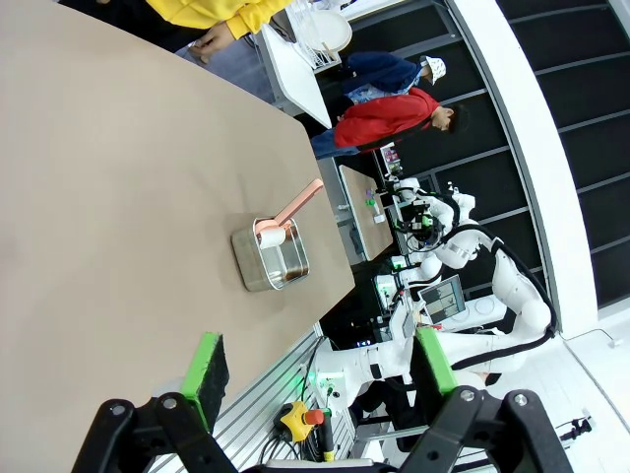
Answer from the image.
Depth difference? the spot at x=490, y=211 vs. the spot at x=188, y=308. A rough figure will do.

3608 millimeters.

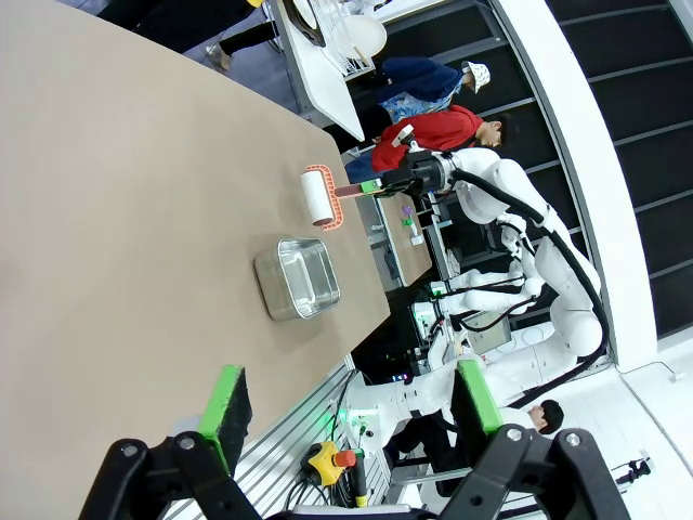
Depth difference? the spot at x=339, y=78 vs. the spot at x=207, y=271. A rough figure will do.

1108 millimeters.

